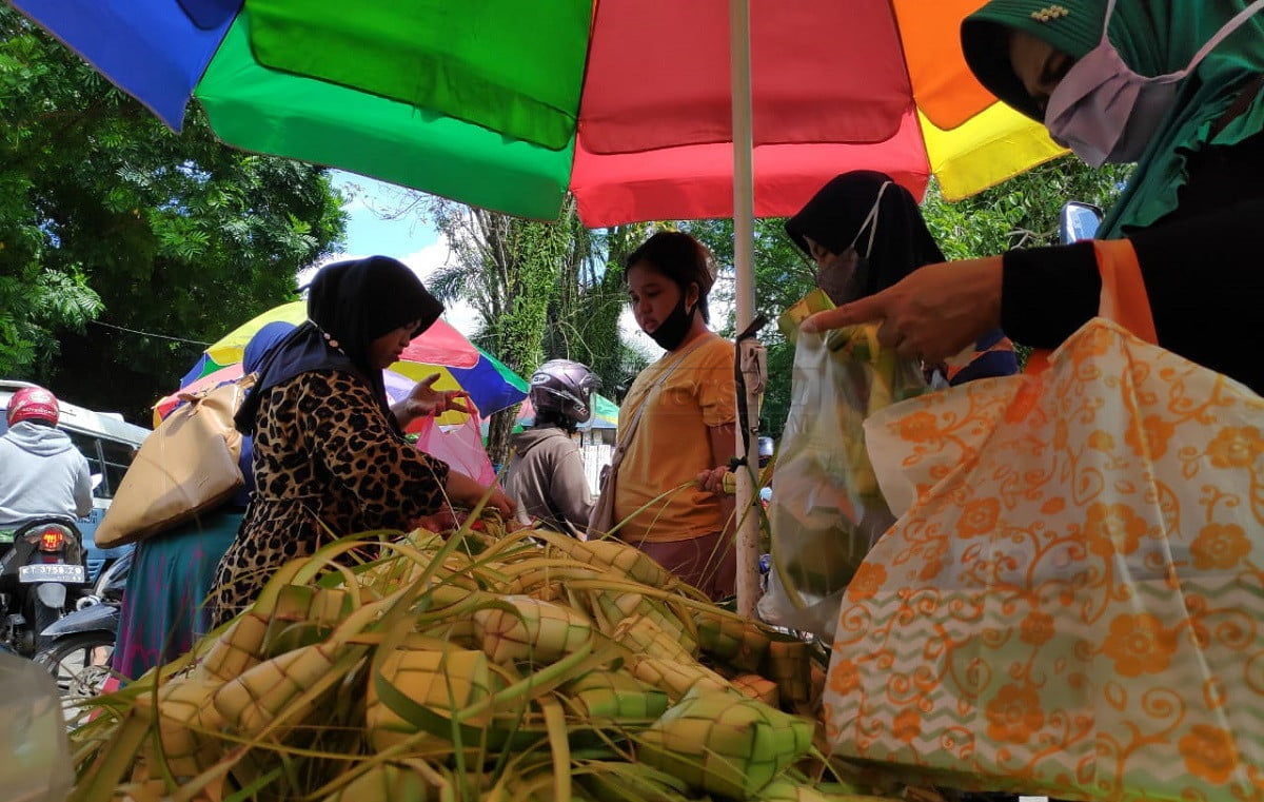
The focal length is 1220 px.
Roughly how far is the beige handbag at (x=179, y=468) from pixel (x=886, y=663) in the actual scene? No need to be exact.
Just about 2.0 m.
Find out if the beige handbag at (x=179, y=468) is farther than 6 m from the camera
Nope.
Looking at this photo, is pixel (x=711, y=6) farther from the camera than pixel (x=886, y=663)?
Yep.
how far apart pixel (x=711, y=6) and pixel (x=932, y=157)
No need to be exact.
They're about 0.7 m apart.
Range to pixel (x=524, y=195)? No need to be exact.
Close to 2.9 m.
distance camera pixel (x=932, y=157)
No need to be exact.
Somewhere near 3.0 m.
